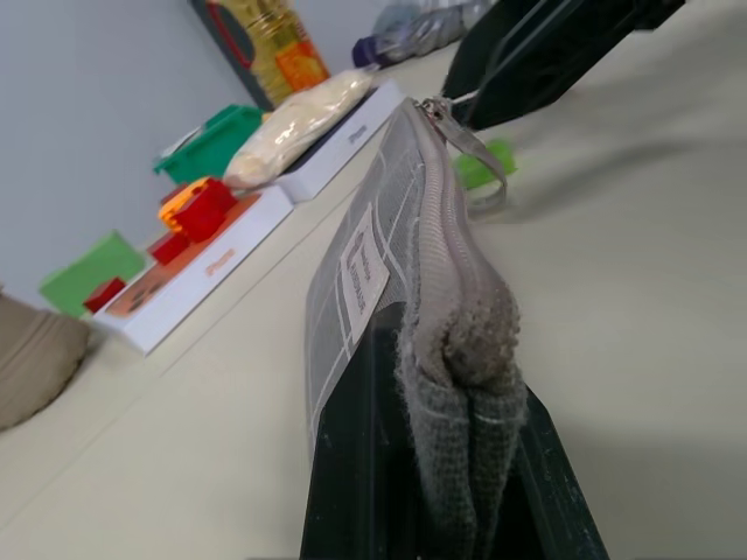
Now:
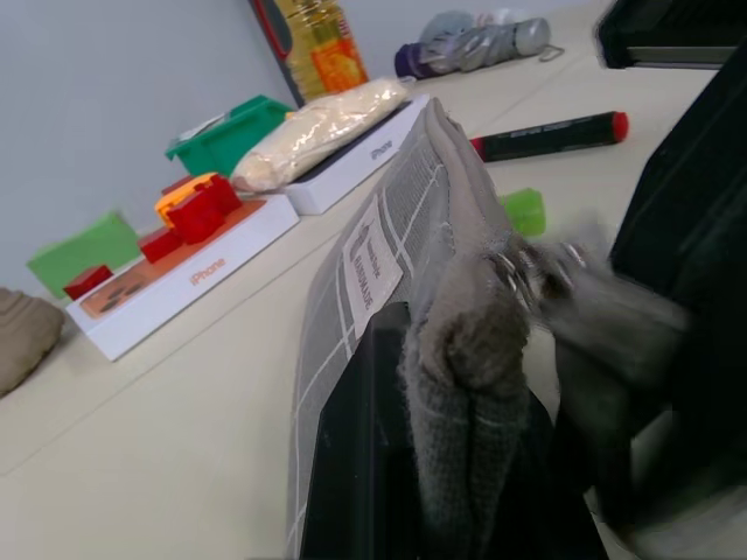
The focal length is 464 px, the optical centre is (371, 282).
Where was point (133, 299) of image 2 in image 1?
[156, 296]
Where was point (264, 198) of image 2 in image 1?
[258, 192]
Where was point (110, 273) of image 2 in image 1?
[124, 283]
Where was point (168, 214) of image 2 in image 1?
[174, 217]
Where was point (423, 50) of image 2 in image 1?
[378, 42]
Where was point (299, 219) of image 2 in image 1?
[294, 206]
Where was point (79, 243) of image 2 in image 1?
[86, 263]
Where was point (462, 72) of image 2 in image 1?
[418, 57]
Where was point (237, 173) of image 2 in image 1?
[229, 173]
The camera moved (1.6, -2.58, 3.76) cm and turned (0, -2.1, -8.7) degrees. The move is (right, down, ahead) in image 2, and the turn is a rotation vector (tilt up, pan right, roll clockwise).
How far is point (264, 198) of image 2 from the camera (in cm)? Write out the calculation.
In image 1: (258, 192)
Lens distortion: small
Without the rotation = (258, 192) rotated by (0, 2.1, 8.7) degrees = (291, 178)
Disparity in x = 291 - 264 = 27 px
Pixels from centre = 291 - 371 = -80 px
Depth = (focal length × move right - pixels from centre × move ahead) / disparity = (464 × 1.6 - (-80) × 3.76) / 27 = (742.4 - (-300.8)) / 27 = 1043.2 / 27 = 38.6 cm
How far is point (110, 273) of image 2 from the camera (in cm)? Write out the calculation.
In image 1: (124, 283)
Lens distortion: small
Without the rotation = (124, 283) rotated by (0, 2.1, 8.7) degrees = (148, 248)
Disparity in x = 148 - 110 = 38 px
Pixels from centre = 148 - 371 = -223 px
Depth = (focal length × move right - pixels from centre × move ahead) / disparity = (464 × 1.6 - (-223) × 3.76) / 38 = (742.4 - (-838.48)) / 38 = 1580.88 / 38 = 41.6 cm
